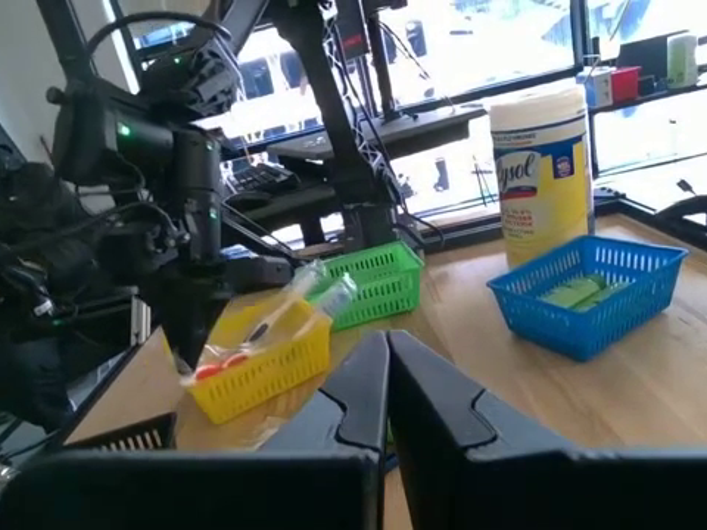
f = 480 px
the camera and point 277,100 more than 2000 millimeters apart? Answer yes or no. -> yes
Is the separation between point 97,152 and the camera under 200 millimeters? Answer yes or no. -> no
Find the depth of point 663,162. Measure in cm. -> 332.6 centimeters
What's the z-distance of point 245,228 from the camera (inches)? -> 29.3 inches
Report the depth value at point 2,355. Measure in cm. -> 135.5 centimeters
